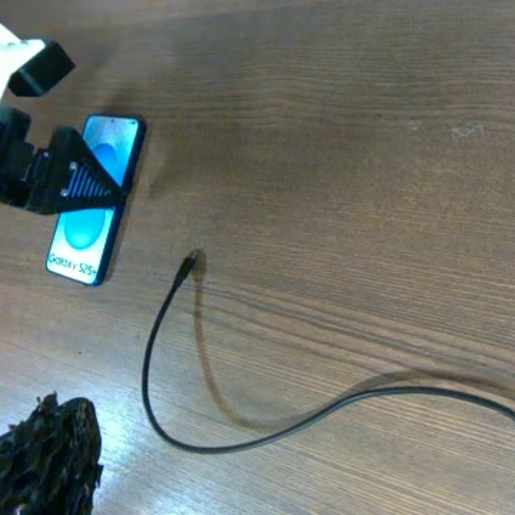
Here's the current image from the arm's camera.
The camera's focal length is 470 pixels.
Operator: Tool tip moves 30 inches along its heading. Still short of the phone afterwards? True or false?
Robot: false
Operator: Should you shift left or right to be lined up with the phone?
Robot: left
